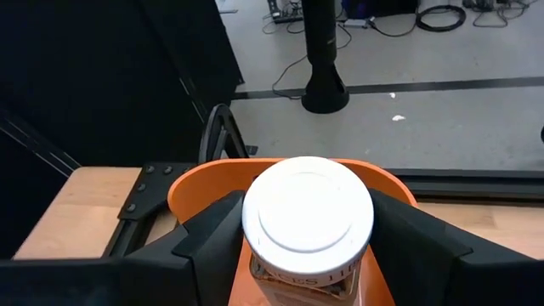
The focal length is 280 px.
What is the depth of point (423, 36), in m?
1.732
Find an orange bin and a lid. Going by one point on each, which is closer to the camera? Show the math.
Orange bin: pixel (223, 175), depth: about 17.8 cm
Lid: pixel (308, 209), depth: about 9.1 cm
Compare the depths: 9.1 < 17.8
Answer: lid
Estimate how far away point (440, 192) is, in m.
0.204
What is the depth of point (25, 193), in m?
0.701
